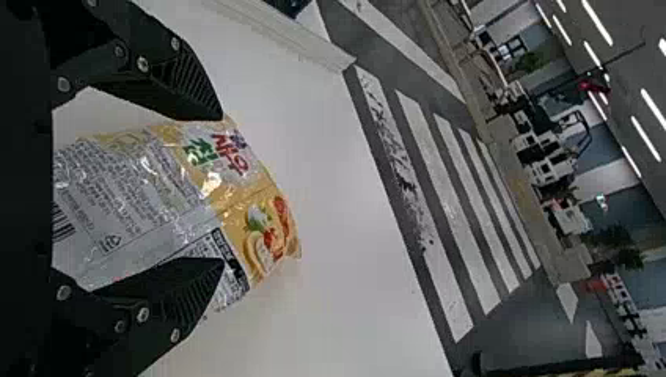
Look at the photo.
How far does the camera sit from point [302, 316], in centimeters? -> That's 37.4 cm.
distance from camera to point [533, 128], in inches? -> Around 338.3 in.
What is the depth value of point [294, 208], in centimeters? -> The camera is 43.8 cm from point [294, 208].
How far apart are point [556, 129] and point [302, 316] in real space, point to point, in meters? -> It's about 10.720 m.
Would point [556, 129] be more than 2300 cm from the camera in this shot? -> No.
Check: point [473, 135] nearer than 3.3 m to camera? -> No.
